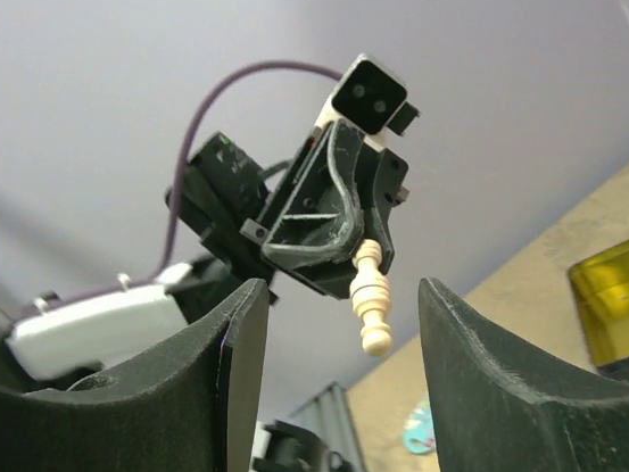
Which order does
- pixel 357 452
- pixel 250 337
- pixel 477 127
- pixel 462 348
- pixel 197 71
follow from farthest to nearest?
pixel 477 127
pixel 197 71
pixel 357 452
pixel 250 337
pixel 462 348

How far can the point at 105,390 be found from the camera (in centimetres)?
6.8

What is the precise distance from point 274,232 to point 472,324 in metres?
0.196

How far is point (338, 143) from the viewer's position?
0.984ft

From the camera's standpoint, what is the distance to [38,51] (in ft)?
2.235

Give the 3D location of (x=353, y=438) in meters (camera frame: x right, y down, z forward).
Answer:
(0.055, 0.282, 0.684)

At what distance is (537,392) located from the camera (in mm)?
62

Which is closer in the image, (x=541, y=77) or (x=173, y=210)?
(x=173, y=210)

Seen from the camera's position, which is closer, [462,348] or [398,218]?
[462,348]

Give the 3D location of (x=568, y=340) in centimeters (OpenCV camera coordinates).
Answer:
(29.5, 12.2, 55.3)

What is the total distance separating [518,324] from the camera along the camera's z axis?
637mm

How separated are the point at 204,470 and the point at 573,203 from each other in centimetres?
84.5

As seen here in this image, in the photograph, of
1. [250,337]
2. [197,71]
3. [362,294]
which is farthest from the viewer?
[197,71]

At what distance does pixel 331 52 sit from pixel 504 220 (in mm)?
381

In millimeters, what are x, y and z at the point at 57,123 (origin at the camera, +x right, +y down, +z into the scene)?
(-355, -156, 706)

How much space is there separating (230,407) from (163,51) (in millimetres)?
687

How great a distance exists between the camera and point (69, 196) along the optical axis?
73.1 centimetres

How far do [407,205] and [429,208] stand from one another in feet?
0.119

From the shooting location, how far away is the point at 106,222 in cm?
74.4

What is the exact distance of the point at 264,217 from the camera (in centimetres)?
30.5

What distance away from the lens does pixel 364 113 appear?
0.339 m

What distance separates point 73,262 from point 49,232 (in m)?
0.053

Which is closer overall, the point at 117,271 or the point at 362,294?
the point at 362,294
